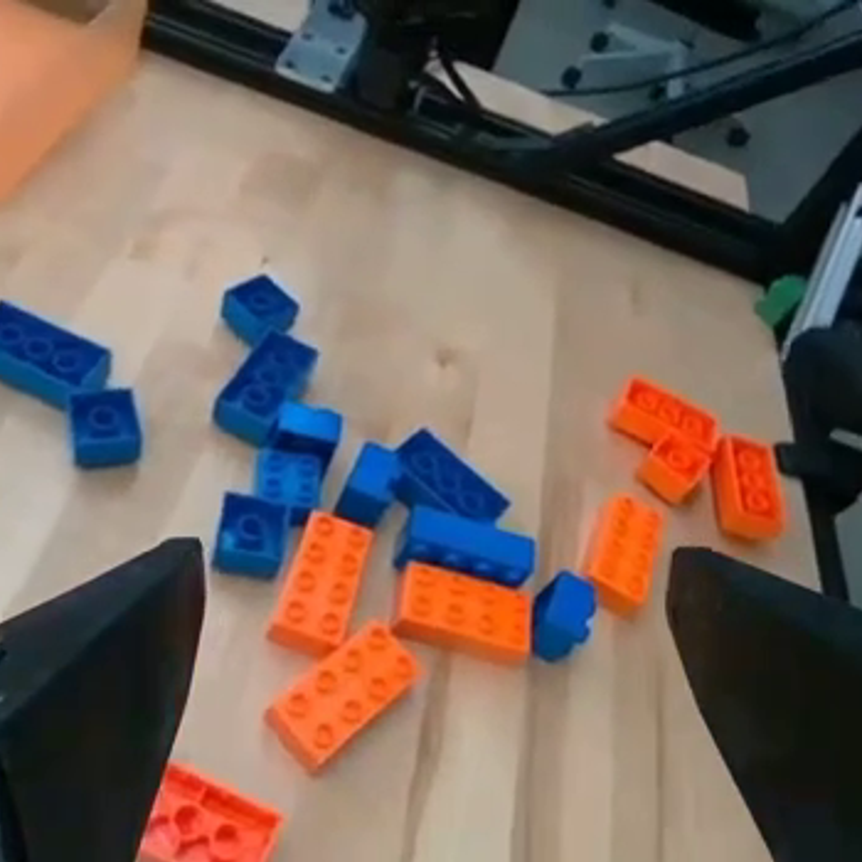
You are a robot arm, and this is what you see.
Q1. Between the orange block at x=365, y=676 and the blue block at x=25, y=353, which has the larger pixel column number, counting from the image's left edge: the blue block at x=25, y=353 or the orange block at x=365, y=676?
A1. The orange block.

Q2. Is the orange block at x=365, y=676 the wrong answer to 'which is more to the right in this image, the orange block at x=365, y=676 or the blue block at x=25, y=353?'
A2. No.

Q3. Viewing this photo on a small screen that starts at the top and scrolls down, which of the orange block at x=365, y=676 or the blue block at x=25, y=353 comes into view last?
A3. The orange block.

